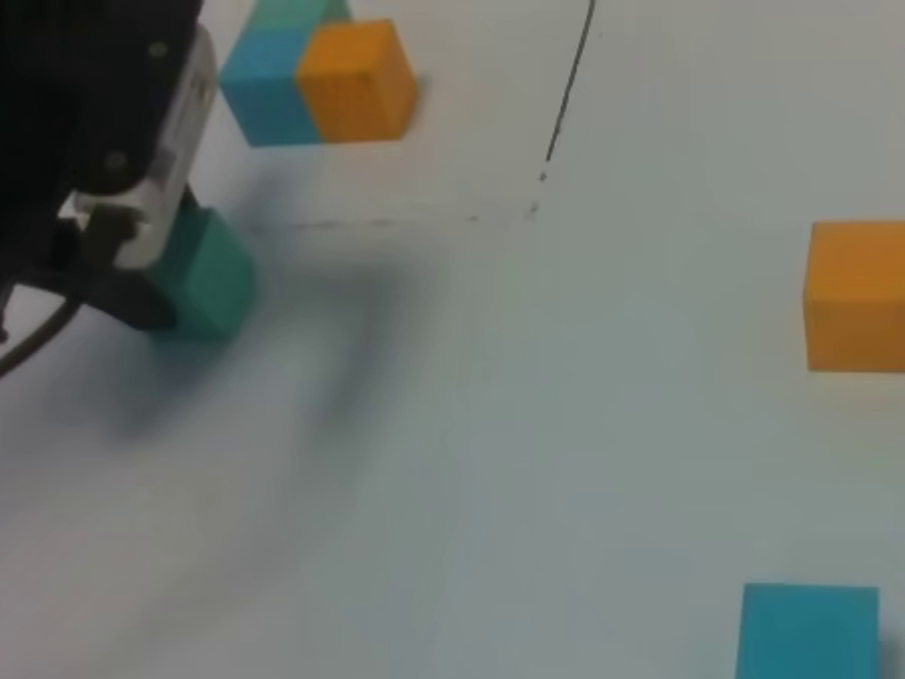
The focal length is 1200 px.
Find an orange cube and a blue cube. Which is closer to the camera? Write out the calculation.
Orange cube: at (863, 295), depth ≈ 43.3 cm
Blue cube: at (805, 671), depth ≈ 35.3 cm
Depths: 35.3 < 43.3
Answer: blue cube
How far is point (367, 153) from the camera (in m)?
0.615
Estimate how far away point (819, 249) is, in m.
0.450
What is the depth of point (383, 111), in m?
0.595
